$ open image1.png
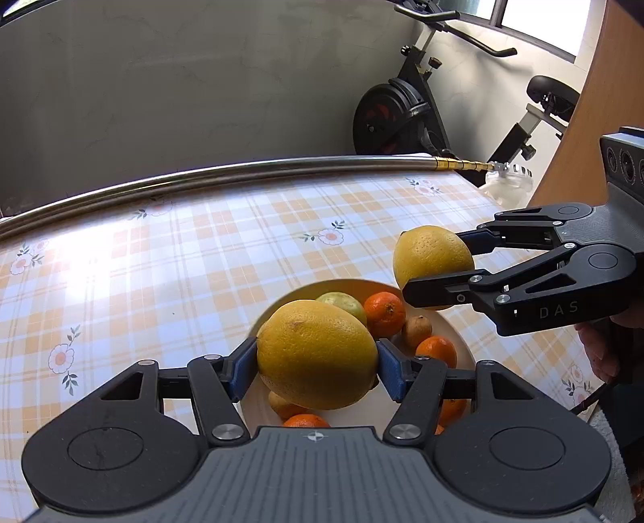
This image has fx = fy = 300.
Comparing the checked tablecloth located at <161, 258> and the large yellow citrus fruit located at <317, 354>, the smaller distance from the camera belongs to the large yellow citrus fruit.
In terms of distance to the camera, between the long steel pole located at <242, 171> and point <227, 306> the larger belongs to the long steel pole located at <242, 171>.
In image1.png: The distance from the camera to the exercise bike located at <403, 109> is one thousand one hundred one millimetres.
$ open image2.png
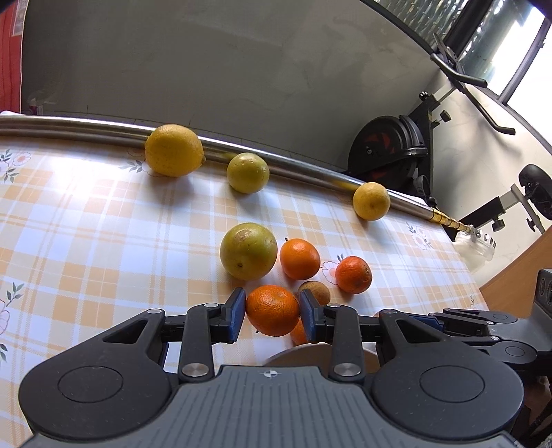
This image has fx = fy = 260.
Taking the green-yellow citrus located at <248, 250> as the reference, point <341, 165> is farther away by one thousand four hundred thirteen millimetres.
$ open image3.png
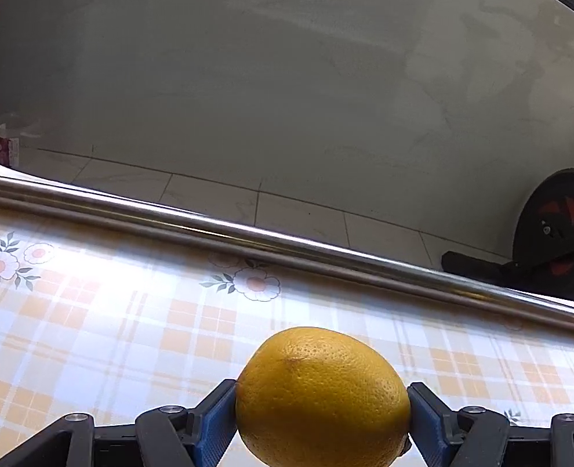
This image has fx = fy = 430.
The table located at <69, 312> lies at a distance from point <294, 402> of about two hundred thirty-eight millimetres.
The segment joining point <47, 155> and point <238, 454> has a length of one thousand four hundred forty-seven millimetres.
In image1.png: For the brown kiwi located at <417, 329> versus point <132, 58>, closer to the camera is the brown kiwi located at <417, 329>.
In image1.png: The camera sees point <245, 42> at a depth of nine hundred eighty-seven millimetres.
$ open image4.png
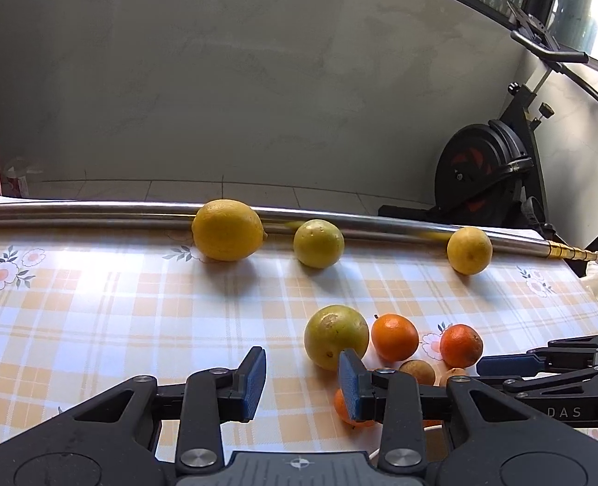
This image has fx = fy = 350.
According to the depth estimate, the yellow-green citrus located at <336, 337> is two hundred twenty-four millimetres from the camera.
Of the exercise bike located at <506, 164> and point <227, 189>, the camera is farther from point <227, 189>.
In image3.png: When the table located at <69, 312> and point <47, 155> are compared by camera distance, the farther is point <47, 155>.
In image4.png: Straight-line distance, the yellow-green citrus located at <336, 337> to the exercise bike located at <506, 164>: one thousand one hundred ten millimetres.
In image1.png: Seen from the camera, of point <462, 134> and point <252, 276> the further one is point <462, 134>.
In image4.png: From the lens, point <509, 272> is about four hundred eleven millimetres away.
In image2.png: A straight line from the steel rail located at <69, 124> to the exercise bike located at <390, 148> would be one thousand two hundred thirty-seven millimetres long.
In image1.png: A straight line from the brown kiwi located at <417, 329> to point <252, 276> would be one hundred sixty-five millimetres long.
